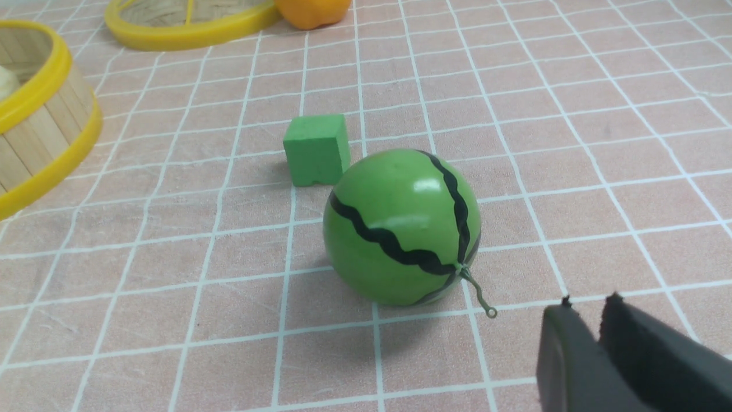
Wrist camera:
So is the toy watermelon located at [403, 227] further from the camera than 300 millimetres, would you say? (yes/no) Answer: No.
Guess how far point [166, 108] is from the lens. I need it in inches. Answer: 17.7
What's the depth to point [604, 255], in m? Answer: 0.279
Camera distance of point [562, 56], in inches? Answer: 17.2
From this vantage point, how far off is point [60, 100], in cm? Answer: 38.5
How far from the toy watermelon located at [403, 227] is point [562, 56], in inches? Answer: 11.4
